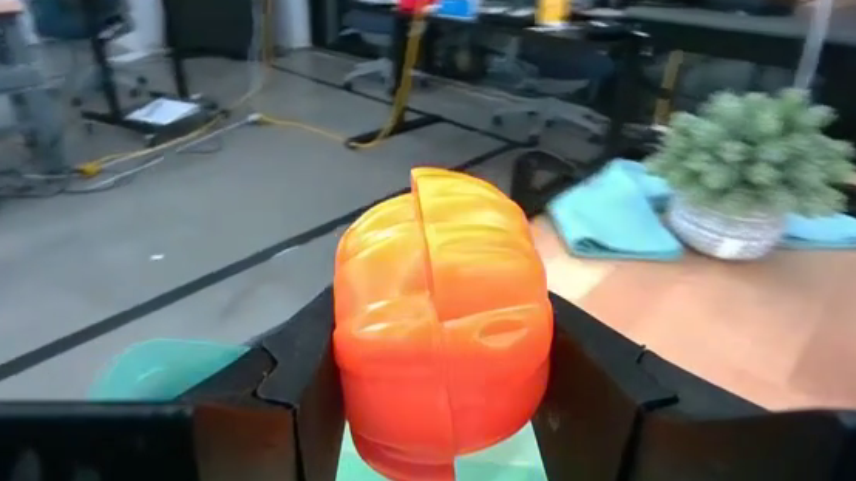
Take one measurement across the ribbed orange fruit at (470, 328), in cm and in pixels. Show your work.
Actual size ≈ 3.6 cm
Endpoints: (334, 328), (552, 328)
Apparent size = 552 − 334 = 218 px
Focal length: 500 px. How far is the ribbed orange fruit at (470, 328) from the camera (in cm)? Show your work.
Depth = focal length × actual size / apparent size = 500 × 3.6 / 218 = 8.3 cm
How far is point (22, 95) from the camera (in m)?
2.493
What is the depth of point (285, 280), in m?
1.834
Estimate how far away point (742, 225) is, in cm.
42.5
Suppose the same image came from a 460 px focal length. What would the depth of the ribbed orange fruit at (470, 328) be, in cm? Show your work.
Depth = focal length × actual size / apparent size = 460 × 3.6 / 218 = 7.6 cm
